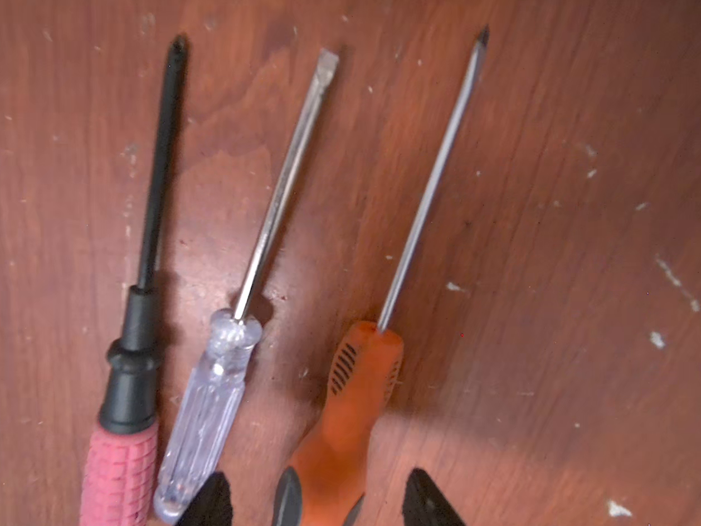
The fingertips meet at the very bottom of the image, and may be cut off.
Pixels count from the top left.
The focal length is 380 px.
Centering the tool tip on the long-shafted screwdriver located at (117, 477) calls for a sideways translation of 7 cm left.
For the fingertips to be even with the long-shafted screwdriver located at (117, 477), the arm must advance 2 cm.
